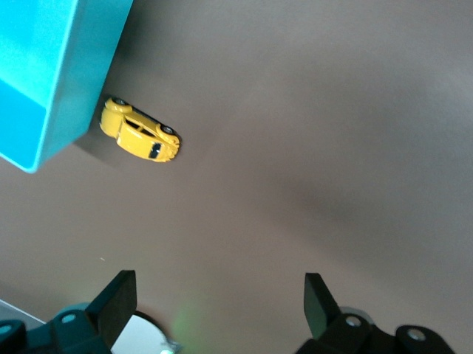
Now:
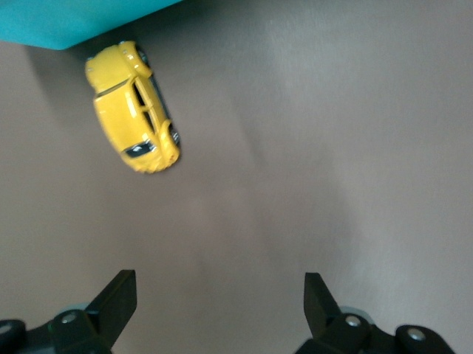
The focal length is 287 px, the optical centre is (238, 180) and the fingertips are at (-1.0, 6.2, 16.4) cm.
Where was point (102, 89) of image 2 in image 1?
[116, 135]
